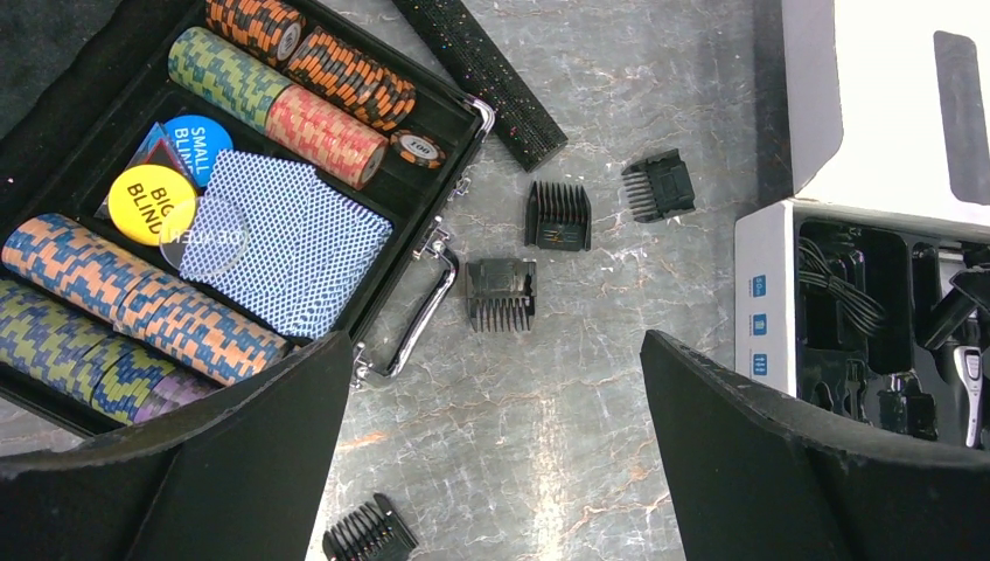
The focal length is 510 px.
Planning a pinch grasp on the comb attachment seen at (654, 178): how wide is it? Answer in m.
0.049 m, roughly.

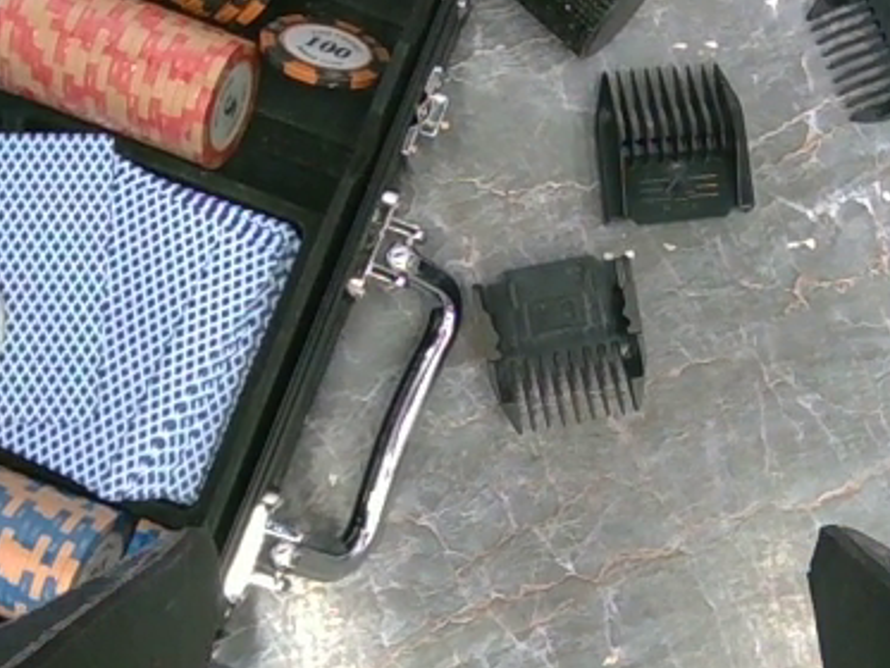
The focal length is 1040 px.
Planning a pinch grasp on the black comb attachment seen at (669, 108): how wide is it? Answer in m.
0.048 m, roughly.

